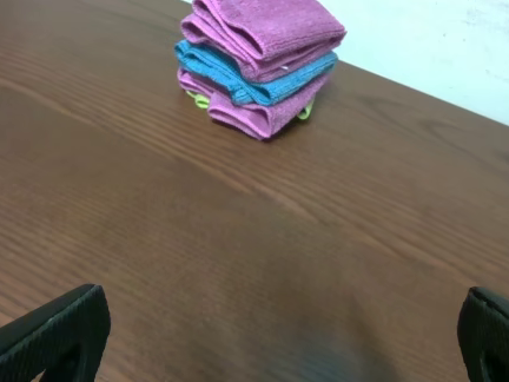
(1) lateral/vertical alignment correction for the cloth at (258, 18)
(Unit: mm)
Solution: 21 mm left, then 43 mm up
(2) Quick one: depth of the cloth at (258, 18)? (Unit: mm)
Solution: 350 mm
